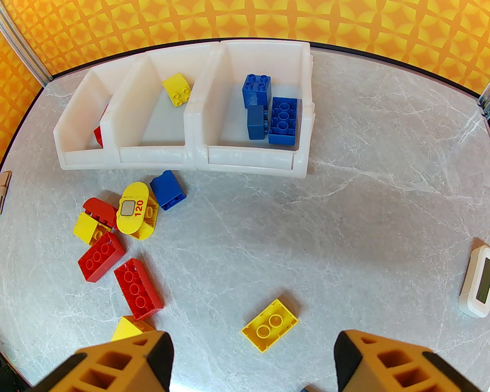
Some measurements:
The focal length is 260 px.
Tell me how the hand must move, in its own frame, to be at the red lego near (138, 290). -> left 12.0 centimetres, down 10.9 centimetres, forward 12.6 centimetres
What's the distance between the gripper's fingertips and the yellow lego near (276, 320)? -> ~15.1 centimetres
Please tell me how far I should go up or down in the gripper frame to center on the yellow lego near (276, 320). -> down 11.3 centimetres
